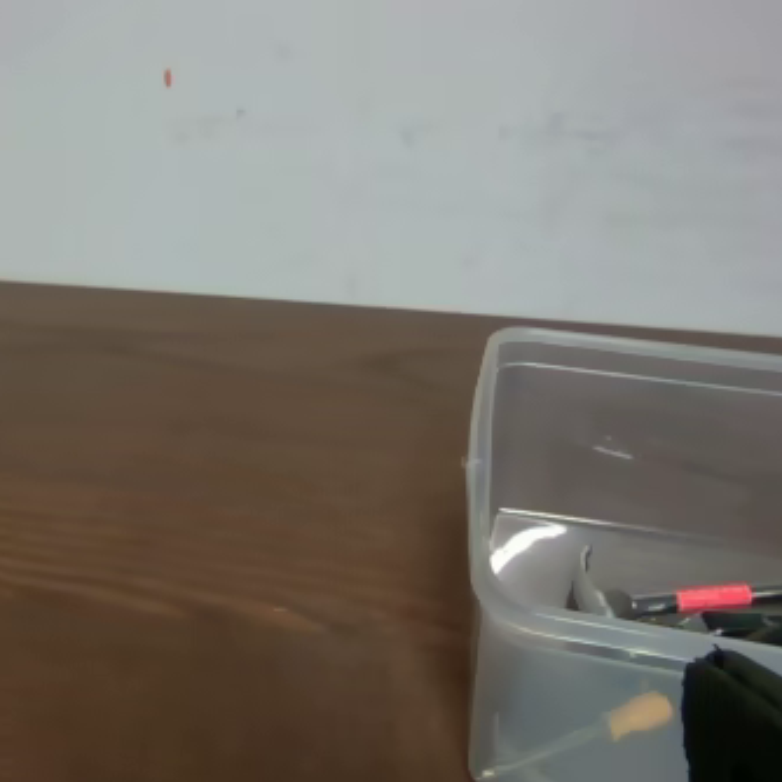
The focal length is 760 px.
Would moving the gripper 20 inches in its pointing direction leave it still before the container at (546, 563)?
No
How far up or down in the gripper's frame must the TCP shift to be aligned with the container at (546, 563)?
Down by 5.8 inches
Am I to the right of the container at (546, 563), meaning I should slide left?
No
